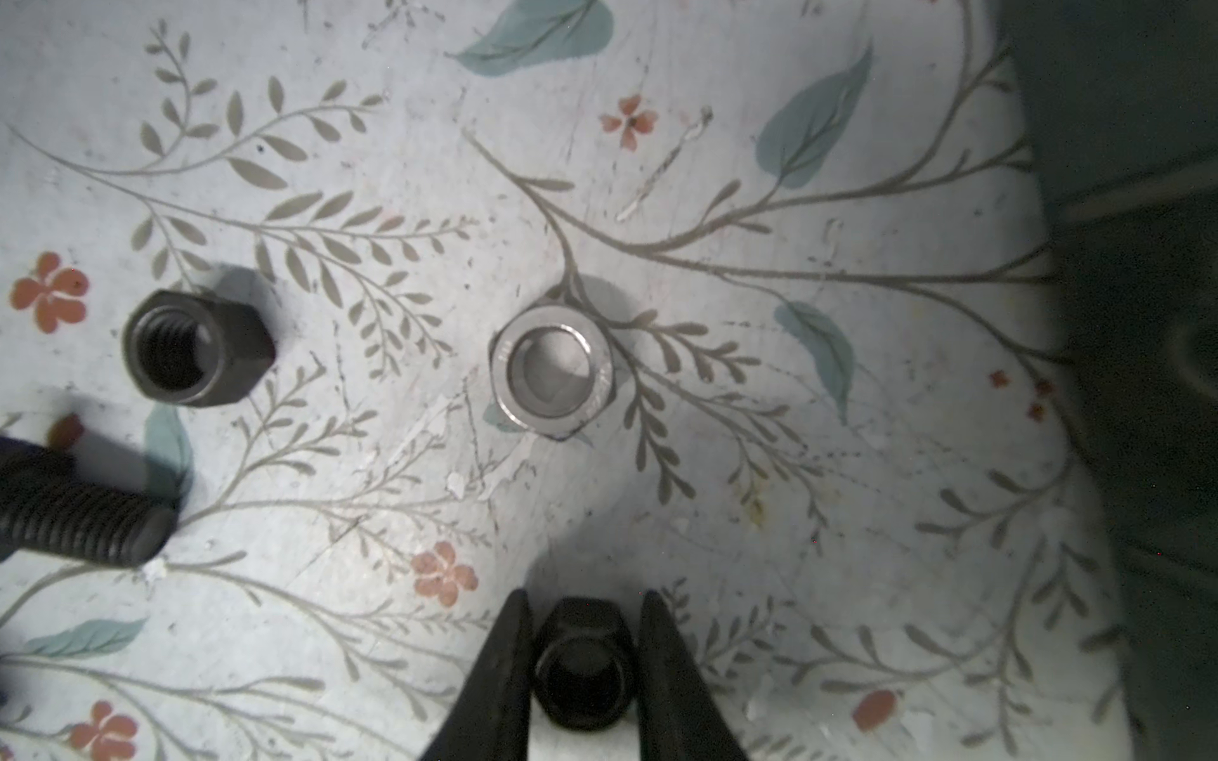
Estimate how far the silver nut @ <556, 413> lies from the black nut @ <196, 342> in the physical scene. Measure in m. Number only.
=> 0.079
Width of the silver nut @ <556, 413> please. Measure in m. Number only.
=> 0.024
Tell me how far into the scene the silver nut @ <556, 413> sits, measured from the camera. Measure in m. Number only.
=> 0.083
